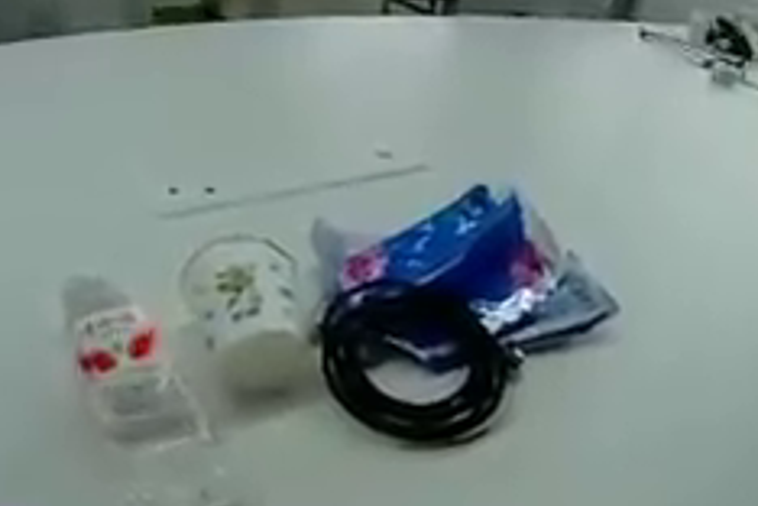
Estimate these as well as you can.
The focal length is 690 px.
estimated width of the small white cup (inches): 2.4
